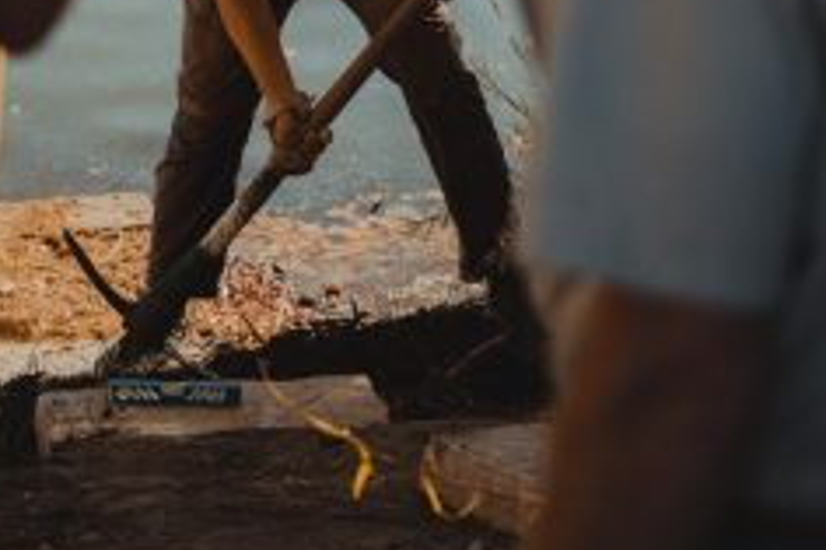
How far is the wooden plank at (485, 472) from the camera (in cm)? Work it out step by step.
Edges: (425, 455), (543, 455)
Real span ≈ 20.7 cm
Span in pixels = 543 − 425 = 118 px
Focal length ≈ 2820 px
Distance from the camera = focal length × real span / span in pixels = 2820 × 20.7 / 118 = 494.7 cm
